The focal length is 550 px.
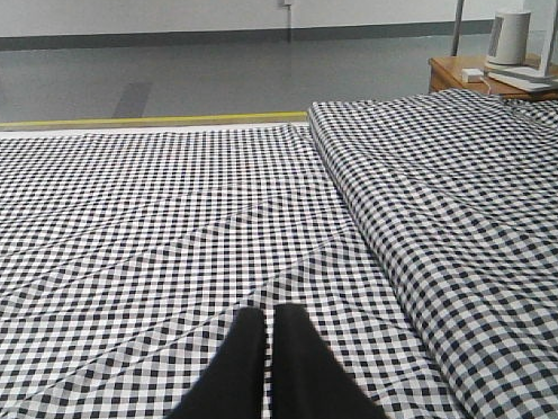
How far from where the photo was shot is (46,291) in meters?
0.878

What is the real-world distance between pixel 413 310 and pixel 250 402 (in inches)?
28.34

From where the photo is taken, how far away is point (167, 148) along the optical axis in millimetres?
1411

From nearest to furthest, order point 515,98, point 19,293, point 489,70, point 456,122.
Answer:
1. point 19,293
2. point 456,122
3. point 515,98
4. point 489,70

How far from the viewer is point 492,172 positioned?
103.9 cm

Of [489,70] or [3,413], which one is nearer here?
[3,413]

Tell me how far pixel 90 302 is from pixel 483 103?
1.016m

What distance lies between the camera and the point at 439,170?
3.499ft

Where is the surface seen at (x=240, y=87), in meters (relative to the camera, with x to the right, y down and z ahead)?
(-0.260, -0.819, 3.716)

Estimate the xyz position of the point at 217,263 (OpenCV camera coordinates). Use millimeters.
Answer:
(-104, 91, 940)

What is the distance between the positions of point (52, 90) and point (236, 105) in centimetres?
135.0

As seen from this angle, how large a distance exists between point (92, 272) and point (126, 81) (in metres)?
3.213

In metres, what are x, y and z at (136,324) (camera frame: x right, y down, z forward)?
(-0.206, 0.167, 0.803)

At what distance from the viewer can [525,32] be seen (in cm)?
192.2

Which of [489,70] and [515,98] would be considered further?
[489,70]

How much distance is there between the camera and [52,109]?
3409 mm

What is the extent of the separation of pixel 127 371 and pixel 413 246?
442 mm

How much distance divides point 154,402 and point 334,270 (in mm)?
363

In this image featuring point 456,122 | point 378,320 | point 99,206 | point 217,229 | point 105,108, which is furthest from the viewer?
point 105,108

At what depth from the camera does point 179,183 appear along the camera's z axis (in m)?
1.221

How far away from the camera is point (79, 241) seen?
1.011 metres

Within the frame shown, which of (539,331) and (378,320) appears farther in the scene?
(378,320)

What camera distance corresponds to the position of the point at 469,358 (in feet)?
2.130
